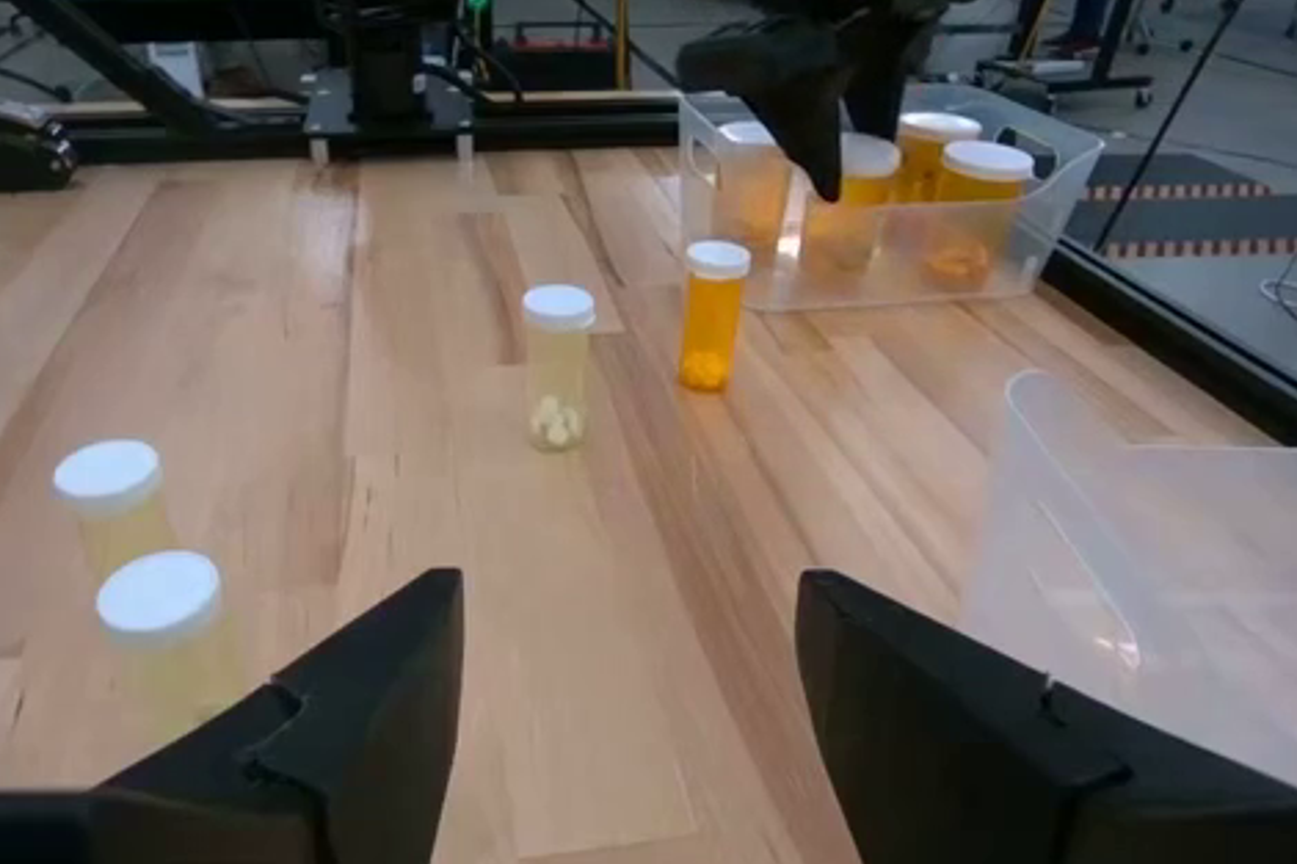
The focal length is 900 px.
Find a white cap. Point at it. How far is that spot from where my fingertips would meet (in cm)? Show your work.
Where the fingertips would meet: pixel (646, 601), depth ≈ 10.9 cm
White cap: pixel (106, 476), depth ≈ 24.4 cm
Forward = object depth − fingertip depth = 24.4 − 10.9 = 13.5 cm
Right of the fingertips ≈ -13.4 cm
Down from the fingertips ≈ -1.1 cm
Total distance = √(forward² + right² + down²) = √(13.5² + (-13.4)² + (-1.1)²) = 19.1 cm
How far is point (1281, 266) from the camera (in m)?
2.810
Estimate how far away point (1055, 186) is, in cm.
45.7
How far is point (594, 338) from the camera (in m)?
0.448
